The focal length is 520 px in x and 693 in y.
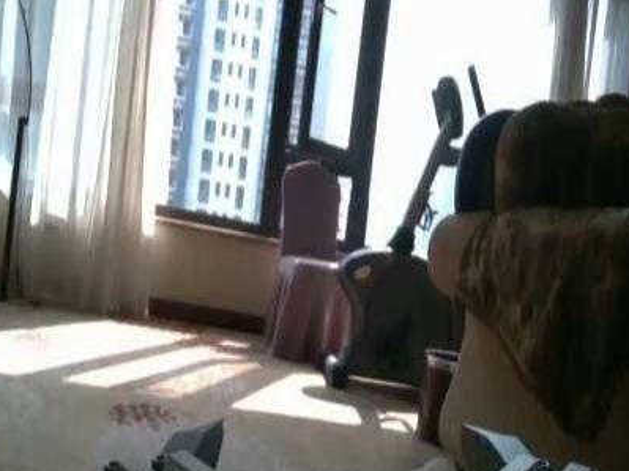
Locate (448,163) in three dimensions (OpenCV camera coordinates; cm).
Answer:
(68.9, -27.7, 265.4)

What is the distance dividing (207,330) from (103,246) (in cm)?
71.7

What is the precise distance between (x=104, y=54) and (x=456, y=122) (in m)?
2.059

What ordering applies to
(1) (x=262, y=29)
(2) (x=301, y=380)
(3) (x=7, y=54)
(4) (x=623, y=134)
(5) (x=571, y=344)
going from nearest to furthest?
(5) (x=571, y=344), (4) (x=623, y=134), (2) (x=301, y=380), (3) (x=7, y=54), (1) (x=262, y=29)

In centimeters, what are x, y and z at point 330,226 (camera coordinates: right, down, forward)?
(10.1, -4.3, 331.4)

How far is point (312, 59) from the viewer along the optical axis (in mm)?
3315

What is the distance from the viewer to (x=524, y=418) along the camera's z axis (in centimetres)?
125.5

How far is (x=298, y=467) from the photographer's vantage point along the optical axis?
1.506 meters

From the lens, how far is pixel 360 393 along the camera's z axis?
2.406 meters

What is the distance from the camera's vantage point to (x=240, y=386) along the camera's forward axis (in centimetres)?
217.9

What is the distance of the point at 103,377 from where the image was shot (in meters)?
1.946

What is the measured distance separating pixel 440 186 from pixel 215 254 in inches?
58.01

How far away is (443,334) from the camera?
2.615 metres

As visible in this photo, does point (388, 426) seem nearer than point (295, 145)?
Yes

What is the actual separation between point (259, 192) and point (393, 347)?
52.40 inches

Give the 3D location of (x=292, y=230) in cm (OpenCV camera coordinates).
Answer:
(-14.0, -2.0, 326.1)

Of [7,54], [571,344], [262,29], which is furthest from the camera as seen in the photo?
[262,29]

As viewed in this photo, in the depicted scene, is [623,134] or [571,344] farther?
[623,134]

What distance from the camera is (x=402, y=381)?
8.527ft

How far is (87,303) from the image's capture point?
3043 mm

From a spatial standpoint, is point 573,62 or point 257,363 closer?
point 257,363

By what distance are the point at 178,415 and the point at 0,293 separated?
179.3 centimetres

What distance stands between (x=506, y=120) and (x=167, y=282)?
2.303 meters
